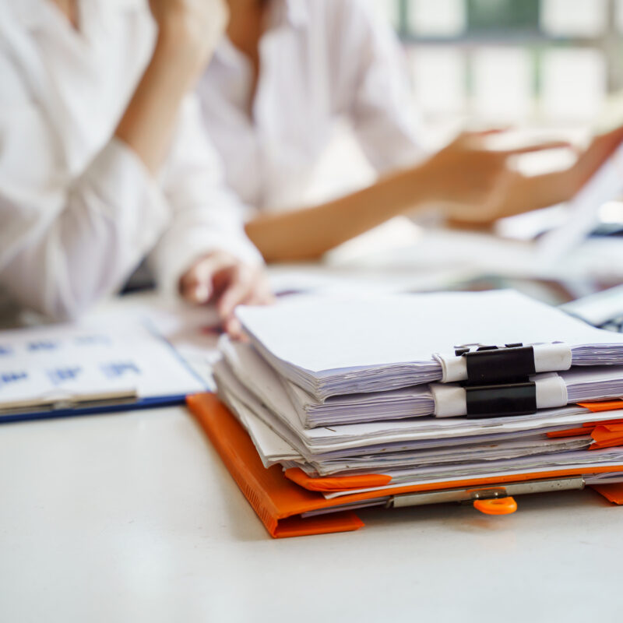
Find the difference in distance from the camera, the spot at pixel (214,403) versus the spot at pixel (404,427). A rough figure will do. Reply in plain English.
The spot at pixel (214,403) is 14 cm farther back.
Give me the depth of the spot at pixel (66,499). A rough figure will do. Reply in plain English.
Around 70 cm.
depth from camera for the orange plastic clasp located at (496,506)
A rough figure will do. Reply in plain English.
Maybe 67 cm.
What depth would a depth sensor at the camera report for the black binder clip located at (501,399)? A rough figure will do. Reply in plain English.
Roughly 68 cm.
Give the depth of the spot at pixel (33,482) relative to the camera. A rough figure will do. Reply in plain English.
72 cm.
